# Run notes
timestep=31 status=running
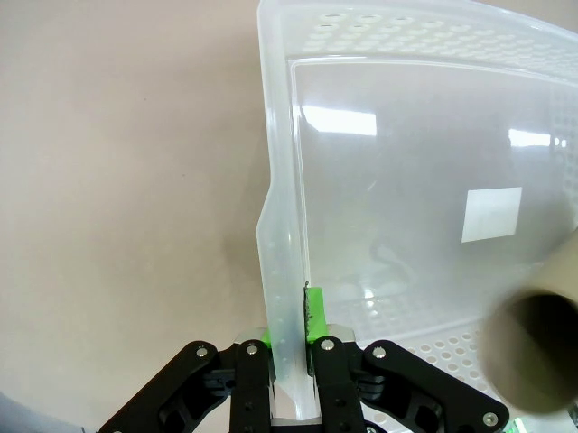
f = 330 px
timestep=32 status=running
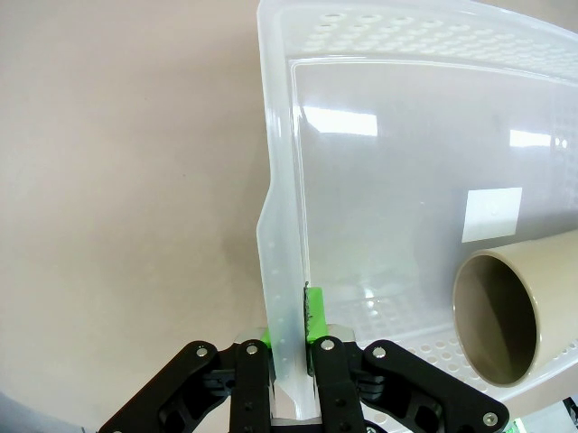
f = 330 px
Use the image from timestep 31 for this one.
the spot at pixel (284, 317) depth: 11.1cm
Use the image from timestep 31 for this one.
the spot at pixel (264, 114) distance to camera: 17.8cm
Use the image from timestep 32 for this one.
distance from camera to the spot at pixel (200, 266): 21.0cm
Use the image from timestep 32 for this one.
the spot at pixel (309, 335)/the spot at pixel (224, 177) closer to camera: The spot at pixel (309, 335)
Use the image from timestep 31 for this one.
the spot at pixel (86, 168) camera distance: 18.5cm
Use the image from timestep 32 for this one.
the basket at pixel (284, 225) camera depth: 10.9cm
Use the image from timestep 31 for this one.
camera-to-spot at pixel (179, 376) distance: 9.0cm
